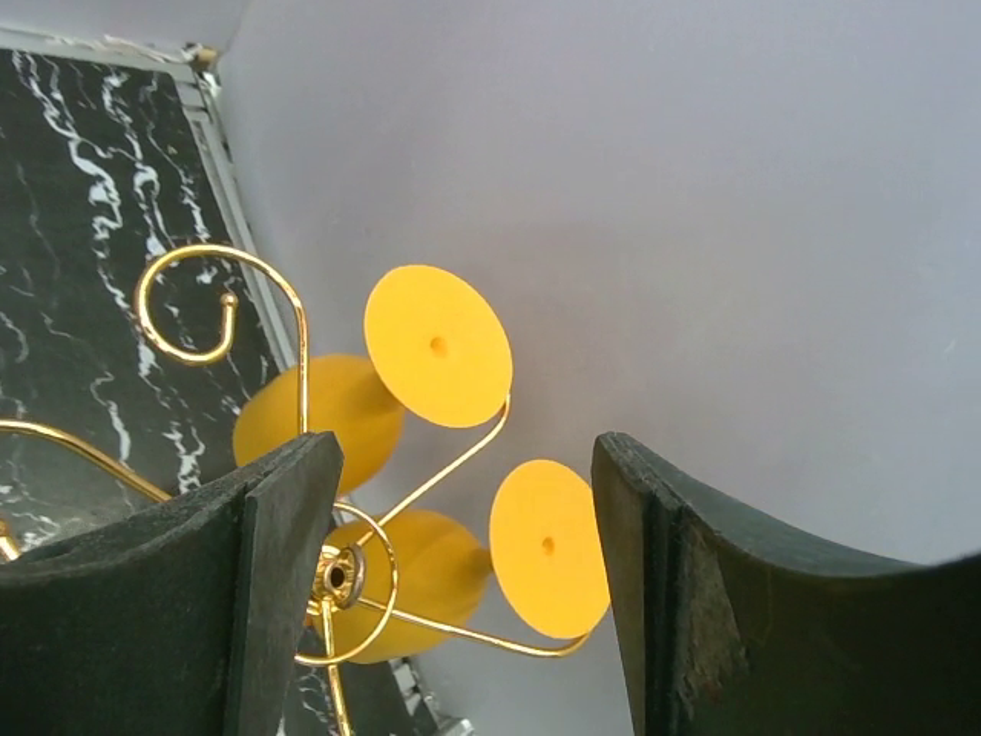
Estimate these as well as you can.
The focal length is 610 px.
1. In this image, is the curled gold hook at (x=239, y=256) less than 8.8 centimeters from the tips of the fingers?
no
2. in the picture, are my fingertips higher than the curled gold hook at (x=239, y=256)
no
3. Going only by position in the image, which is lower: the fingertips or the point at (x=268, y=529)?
the point at (x=268, y=529)
